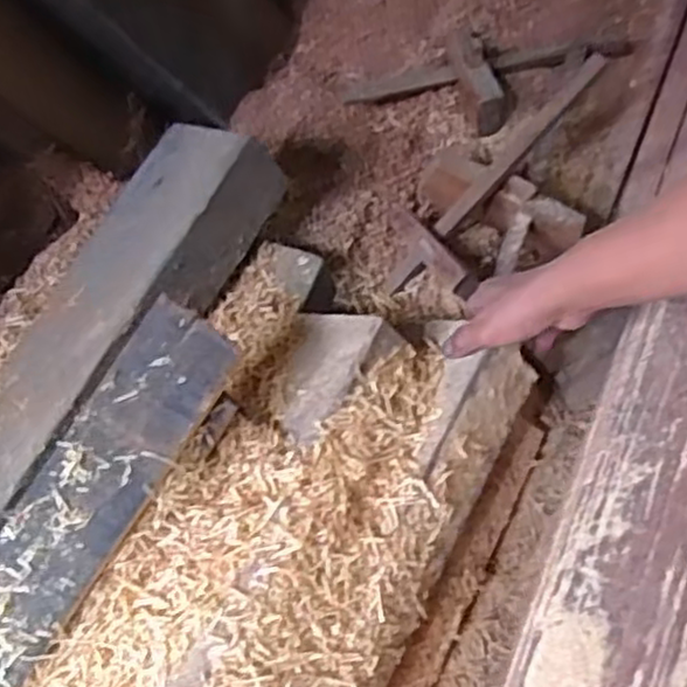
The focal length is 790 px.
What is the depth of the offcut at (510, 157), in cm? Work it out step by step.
Edges: (603, 56), (389, 288)
True span ~ 33.5 cm
Span in the image = sqrt((603 - 389)**2 + (288 - 56)**2) = 316 px
Depth = focal length * true span / span in the image = 790 * 33.5 / 316 = 83.8 cm
